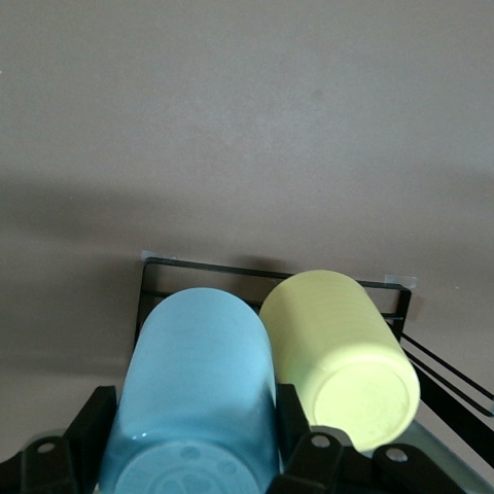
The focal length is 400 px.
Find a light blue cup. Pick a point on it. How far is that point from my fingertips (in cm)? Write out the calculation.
Where the fingertips would meet: at (196, 402), depth ≈ 16.4 cm
Light blue cup: at (193, 431), depth ≈ 12.0 cm
Ahead = object depth - fingertip depth = 12.0 - 16.4 = -4.4 cm
Right of the fingertips ≈ 0.2 cm
Down from the fingertips ≈ -0.8 cm
Total distance = √(ahead² + right² + down²) = √((-4.4)² + 0.2² + (-0.8)²) = 4.5 cm
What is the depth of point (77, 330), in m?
0.324
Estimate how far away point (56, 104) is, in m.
0.282
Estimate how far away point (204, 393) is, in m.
0.133
